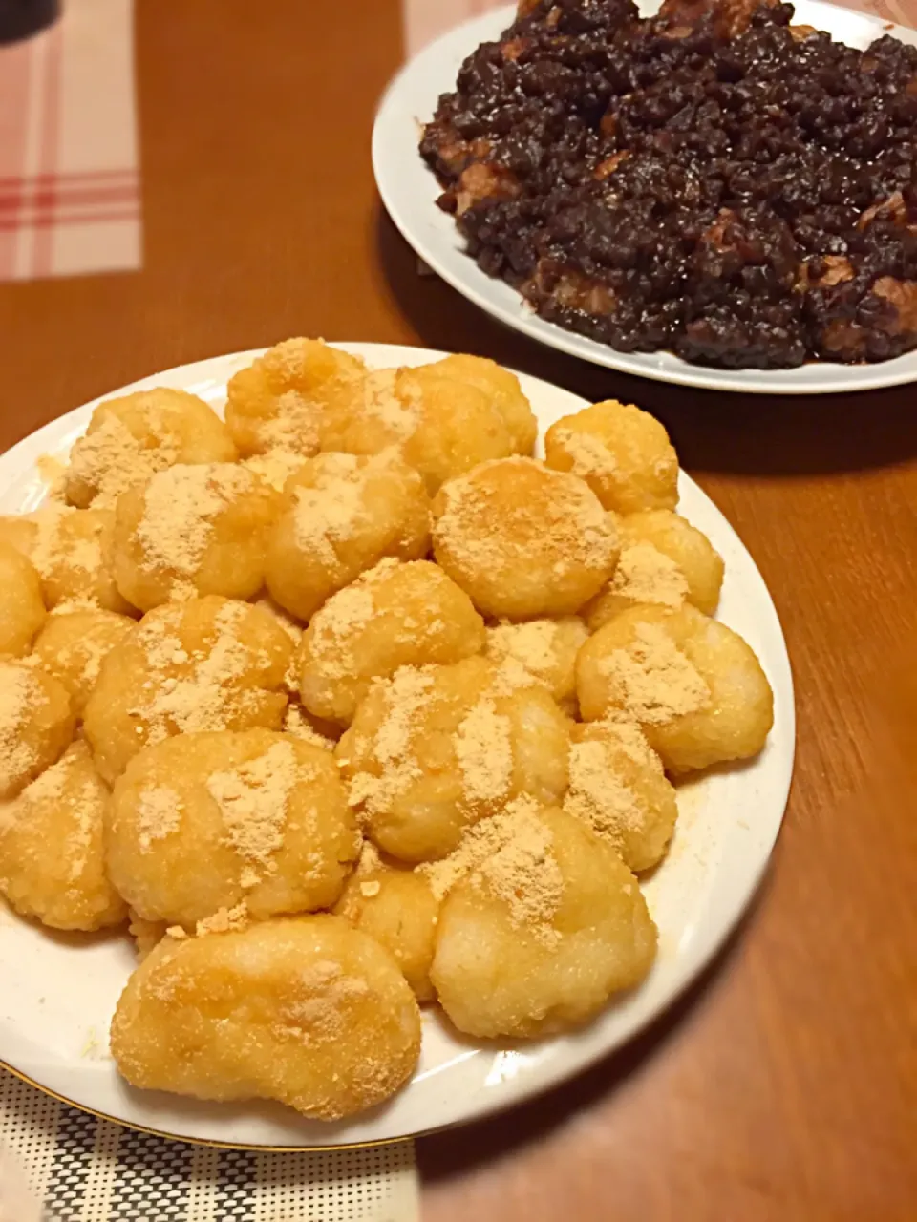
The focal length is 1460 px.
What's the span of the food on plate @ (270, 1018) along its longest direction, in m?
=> Around 0.080 m long.
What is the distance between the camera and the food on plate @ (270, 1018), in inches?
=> 15.1 in from the camera.
